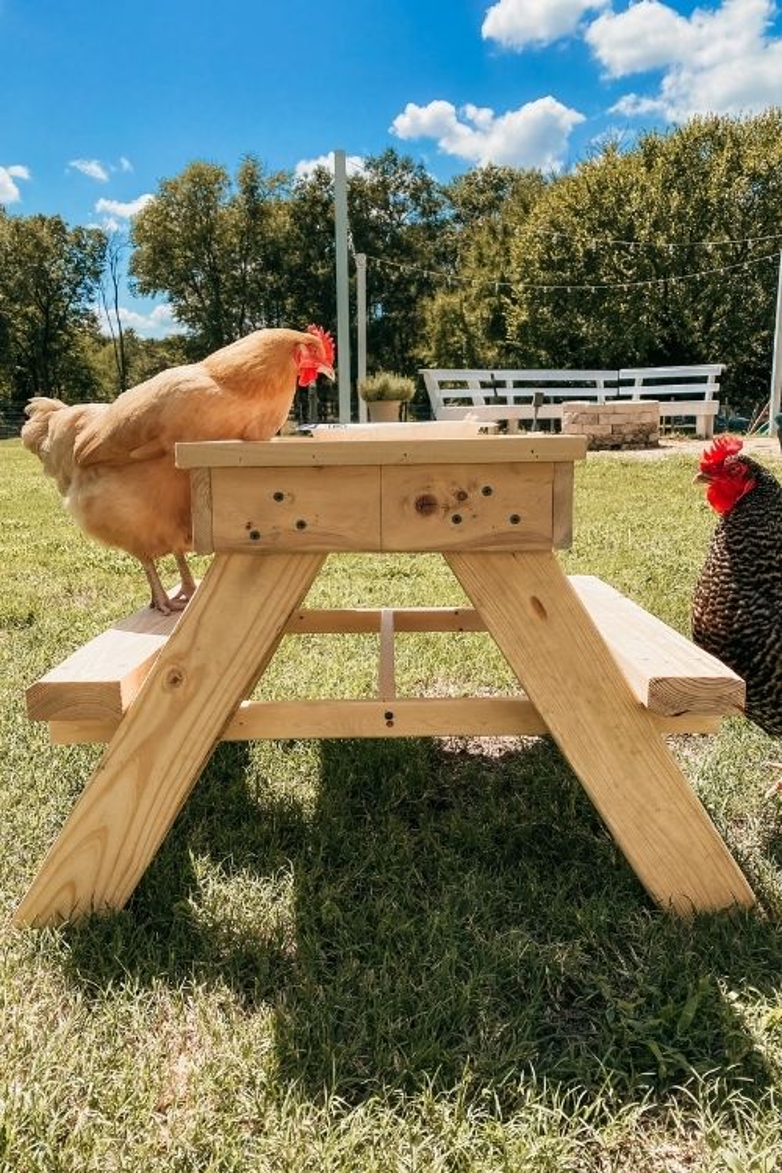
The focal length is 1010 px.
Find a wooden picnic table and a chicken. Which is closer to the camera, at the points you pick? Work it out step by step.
Wooden picnic table: at (265, 593), depth ≈ 95.8 cm
Chicken: at (147, 435), depth ≈ 111.8 cm
Compare the depths: 95.8 < 111.8
Answer: wooden picnic table
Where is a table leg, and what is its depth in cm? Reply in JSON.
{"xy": [168, 732], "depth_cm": 97.4}
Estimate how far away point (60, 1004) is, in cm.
91.0
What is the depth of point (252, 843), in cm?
116.4
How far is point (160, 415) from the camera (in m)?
1.106
